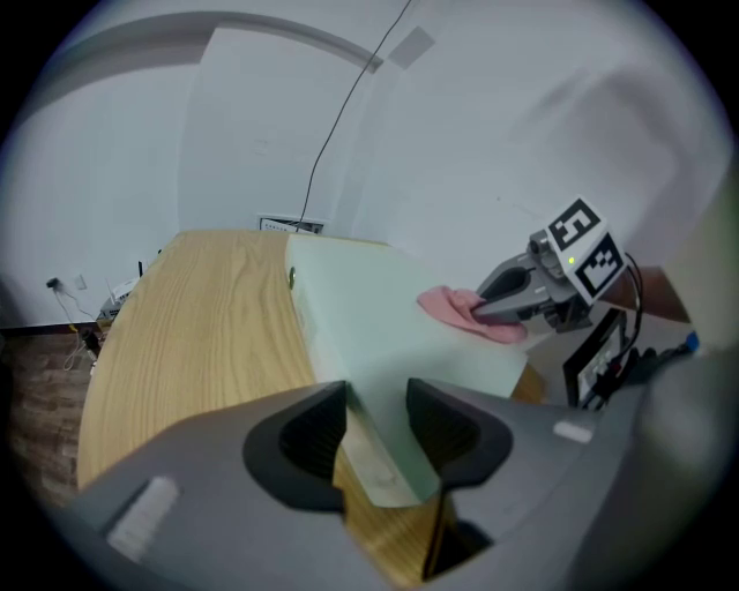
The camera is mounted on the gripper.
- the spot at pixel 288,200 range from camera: 65.1 centimetres
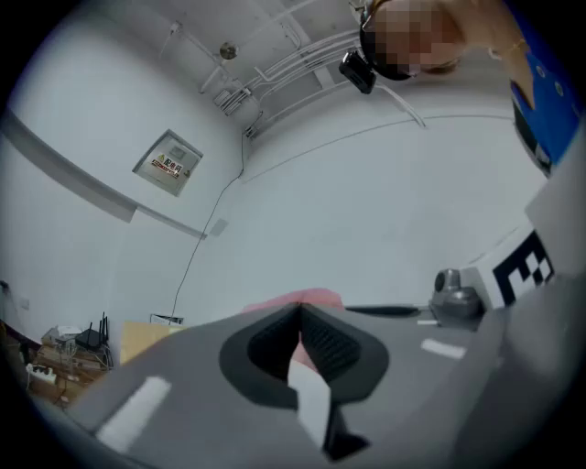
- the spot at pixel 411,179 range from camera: 50.9 centimetres
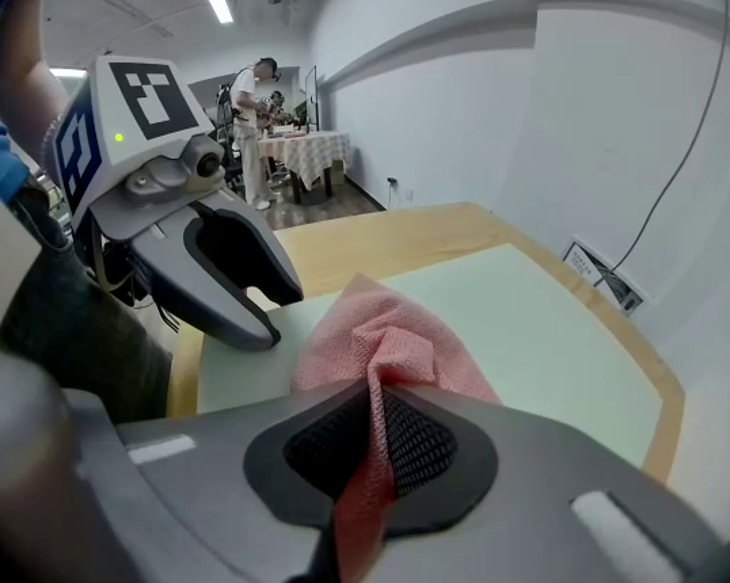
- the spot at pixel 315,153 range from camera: 168.1 centimetres
